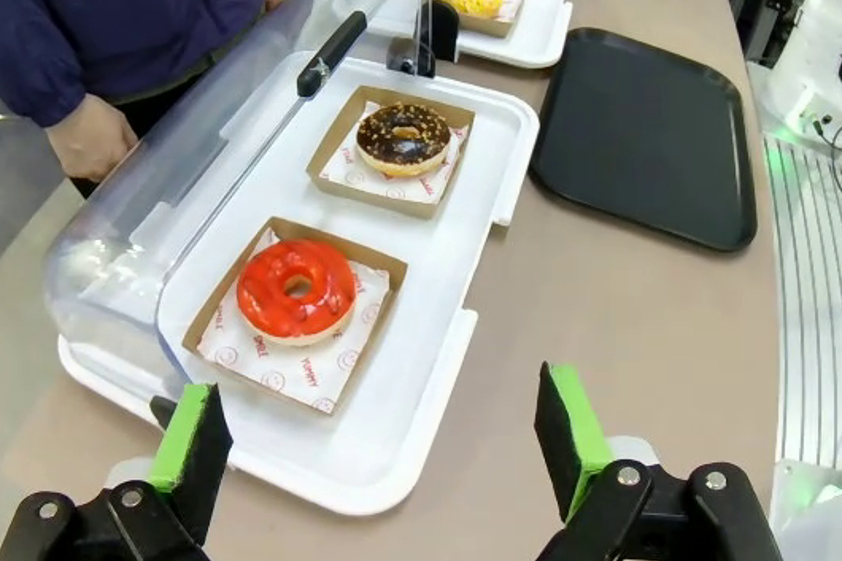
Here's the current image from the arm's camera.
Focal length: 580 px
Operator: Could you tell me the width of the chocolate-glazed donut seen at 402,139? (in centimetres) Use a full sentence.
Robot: The width across the chocolate-glazed donut seen at 402,139 works out to 9.0 cm.
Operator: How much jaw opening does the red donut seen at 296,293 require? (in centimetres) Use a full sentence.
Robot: A grasp on the red donut seen at 296,293 requires a jaw opening of about 9.2 cm.
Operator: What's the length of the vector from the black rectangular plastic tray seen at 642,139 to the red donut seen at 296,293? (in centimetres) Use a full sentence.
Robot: The straight-line distance between the black rectangular plastic tray seen at 642,139 and the red donut seen at 296,293 is 43.3 cm.
